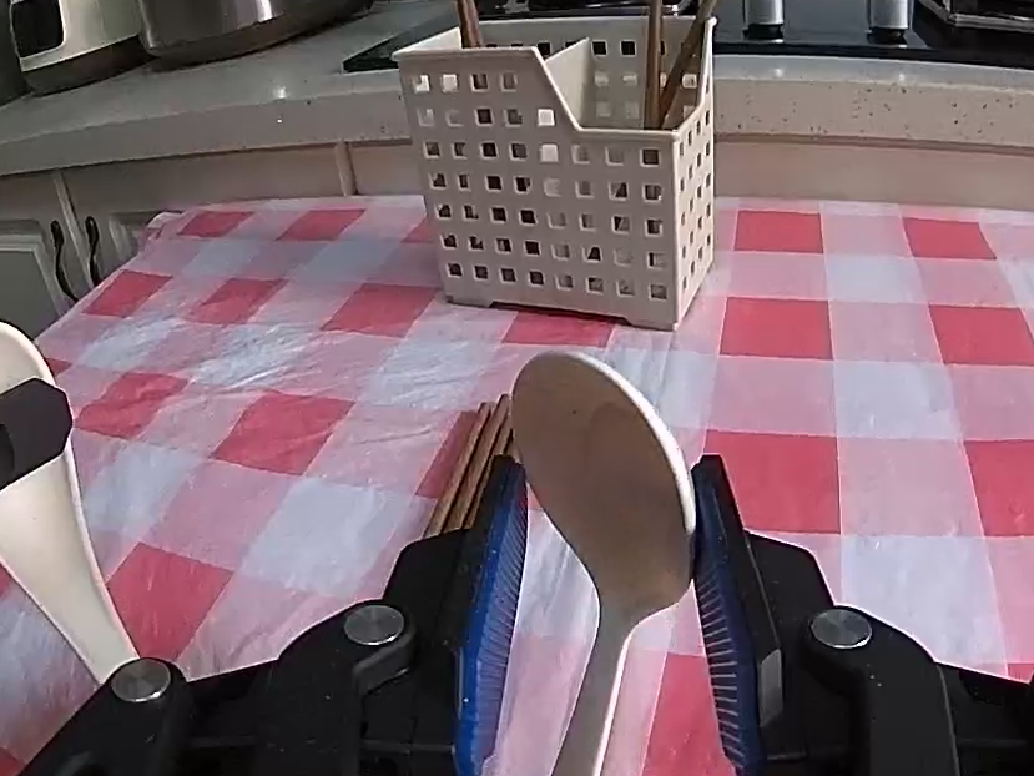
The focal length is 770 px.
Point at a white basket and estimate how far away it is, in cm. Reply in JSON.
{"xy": [553, 205], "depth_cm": 38.4}
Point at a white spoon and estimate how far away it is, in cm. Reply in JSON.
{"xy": [609, 474], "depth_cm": 12.2}
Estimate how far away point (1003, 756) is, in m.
0.063
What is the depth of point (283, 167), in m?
0.609
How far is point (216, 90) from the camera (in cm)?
64.8
